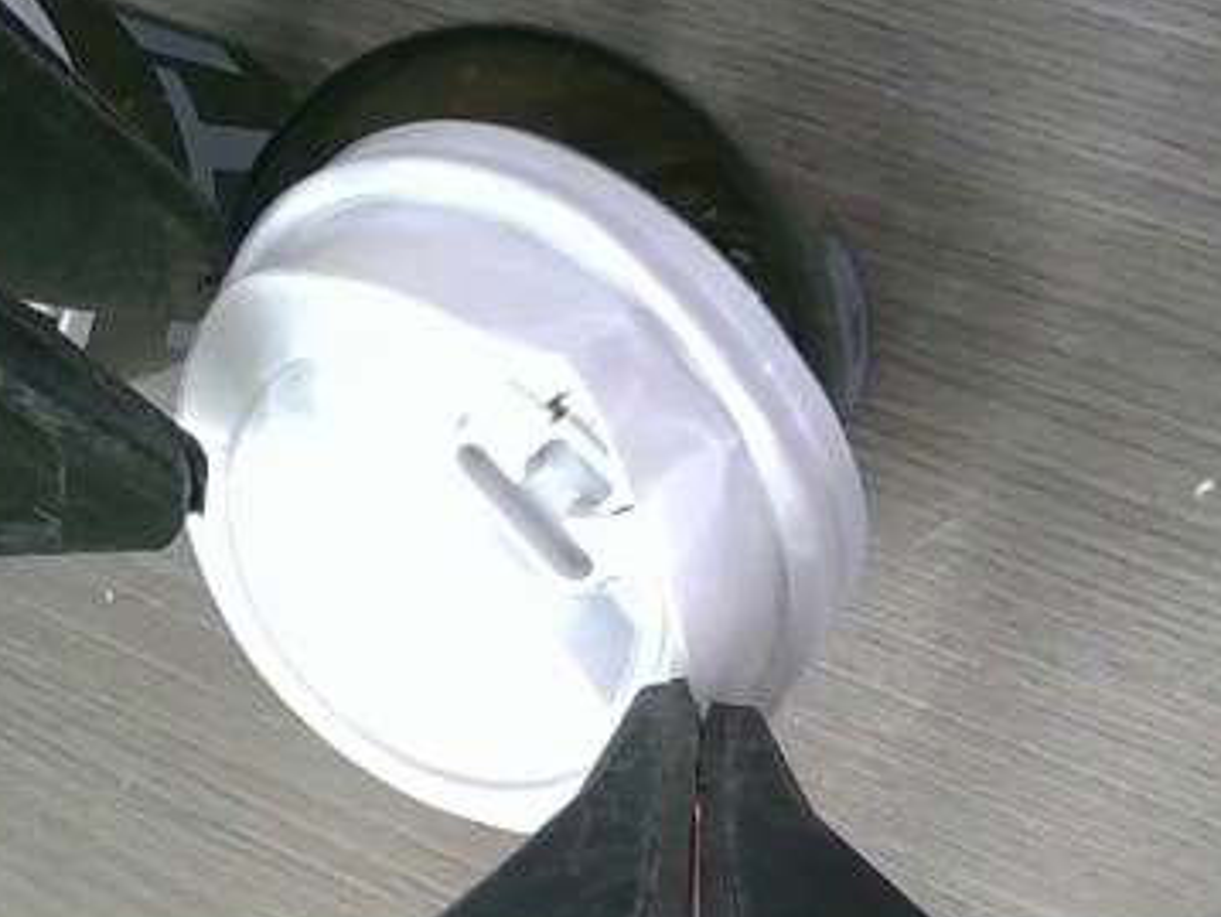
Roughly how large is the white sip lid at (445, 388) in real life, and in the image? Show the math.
Actual span ≈ 6.3 cm
Endpoints: (307, 181), (642, 683)
Span in pixels = √((642 - 307)² + (683 - 181)²) = 604 px
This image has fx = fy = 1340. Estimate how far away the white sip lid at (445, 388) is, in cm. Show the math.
Depth = focal length × actual span / span in pixels = 1340 × 6.3 / 604 = 14.0 cm
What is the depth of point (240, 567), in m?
0.16
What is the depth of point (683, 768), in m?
0.12
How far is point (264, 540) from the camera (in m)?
0.16
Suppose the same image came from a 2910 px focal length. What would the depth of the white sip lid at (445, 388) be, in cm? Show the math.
Depth = focal length × actual span / span in pixels = 2910 × 6.3 / 604 = 30.4 cm
